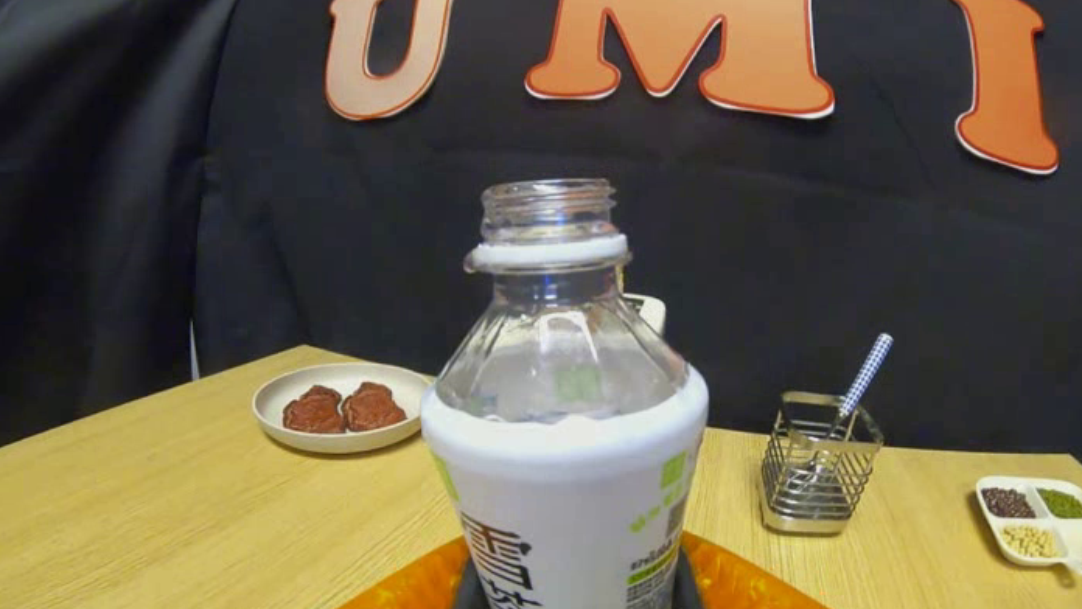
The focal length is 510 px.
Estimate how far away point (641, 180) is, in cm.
50.0
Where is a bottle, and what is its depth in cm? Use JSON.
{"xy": [566, 400], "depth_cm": 8.3}
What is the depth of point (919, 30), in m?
0.361
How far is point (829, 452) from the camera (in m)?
0.324
